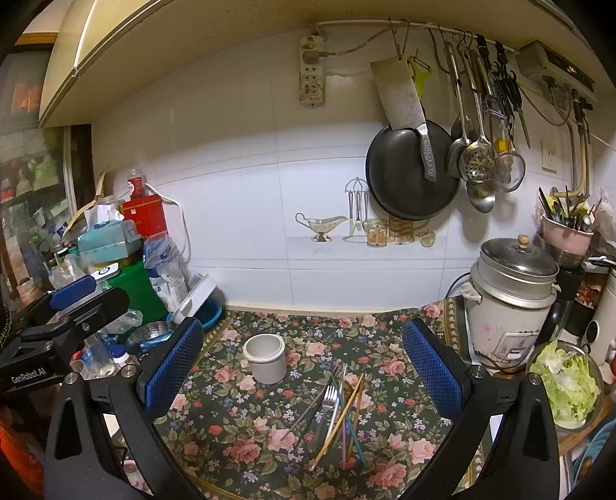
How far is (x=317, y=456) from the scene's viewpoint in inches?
11.99

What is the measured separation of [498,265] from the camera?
373 millimetres

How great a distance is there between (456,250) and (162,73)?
105.2cm

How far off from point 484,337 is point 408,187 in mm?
393

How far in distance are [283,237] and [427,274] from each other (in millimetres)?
419

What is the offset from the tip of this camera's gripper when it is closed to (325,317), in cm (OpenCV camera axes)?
(7.4, 15.4, 57.0)

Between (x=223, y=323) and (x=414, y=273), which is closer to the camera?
(x=414, y=273)

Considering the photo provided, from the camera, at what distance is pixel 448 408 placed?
61mm

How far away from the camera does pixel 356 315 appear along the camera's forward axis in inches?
26.67

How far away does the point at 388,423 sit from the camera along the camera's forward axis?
351 mm

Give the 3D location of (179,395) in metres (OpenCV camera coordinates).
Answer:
(-0.290, 0.339, 0.443)

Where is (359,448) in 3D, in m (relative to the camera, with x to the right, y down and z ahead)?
(0.105, 0.347, 0.311)

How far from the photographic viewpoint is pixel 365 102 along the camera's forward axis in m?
0.476

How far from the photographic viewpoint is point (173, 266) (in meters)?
0.638

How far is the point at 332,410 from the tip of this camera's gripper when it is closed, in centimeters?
40.4

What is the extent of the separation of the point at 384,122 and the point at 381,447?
0.692 metres

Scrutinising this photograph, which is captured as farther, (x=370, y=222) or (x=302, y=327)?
(x=302, y=327)

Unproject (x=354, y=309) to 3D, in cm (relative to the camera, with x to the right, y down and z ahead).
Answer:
(15.8, 16.3, 68.5)

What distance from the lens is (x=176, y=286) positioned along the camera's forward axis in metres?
0.616

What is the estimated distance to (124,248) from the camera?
543 millimetres

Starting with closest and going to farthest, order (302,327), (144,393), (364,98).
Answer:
(144,393) < (364,98) < (302,327)

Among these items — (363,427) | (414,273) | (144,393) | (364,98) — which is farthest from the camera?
(414,273)

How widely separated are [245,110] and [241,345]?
651mm

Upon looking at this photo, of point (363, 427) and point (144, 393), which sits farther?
point (363, 427)

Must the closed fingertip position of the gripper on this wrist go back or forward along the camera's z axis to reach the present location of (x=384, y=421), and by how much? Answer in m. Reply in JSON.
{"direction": "forward", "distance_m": 0.228}

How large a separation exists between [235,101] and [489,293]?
784 millimetres

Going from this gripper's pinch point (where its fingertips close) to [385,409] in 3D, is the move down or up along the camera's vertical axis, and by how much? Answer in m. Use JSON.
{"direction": "down", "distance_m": 0.275}
